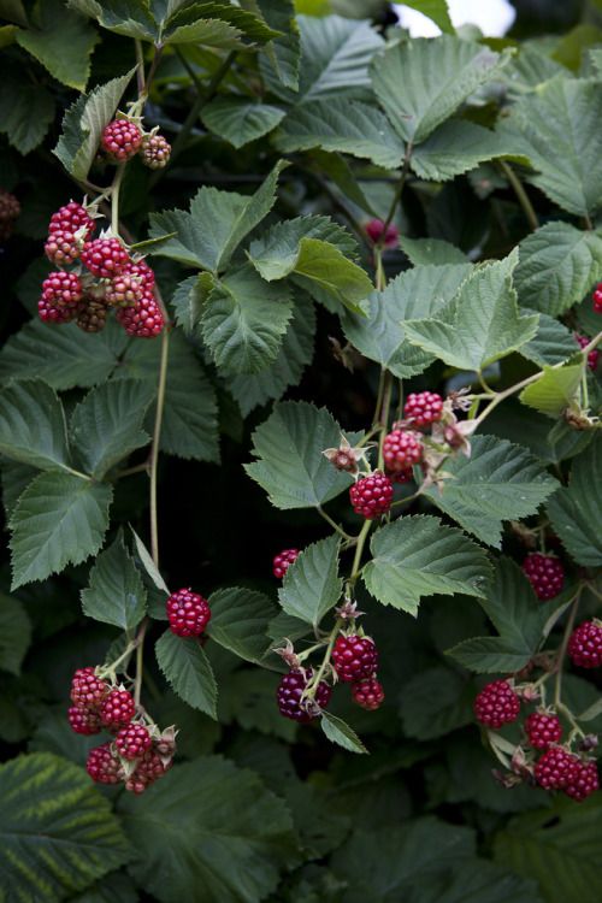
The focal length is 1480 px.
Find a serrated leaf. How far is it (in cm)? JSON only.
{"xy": [430, 81], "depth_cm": 68.8}
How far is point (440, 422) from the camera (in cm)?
51.9
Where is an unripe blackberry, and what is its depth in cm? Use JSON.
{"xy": [295, 695], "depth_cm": 55.0}
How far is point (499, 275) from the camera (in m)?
0.57
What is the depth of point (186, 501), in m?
0.77
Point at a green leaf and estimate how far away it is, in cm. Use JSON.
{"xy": [222, 222], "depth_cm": 62.2}
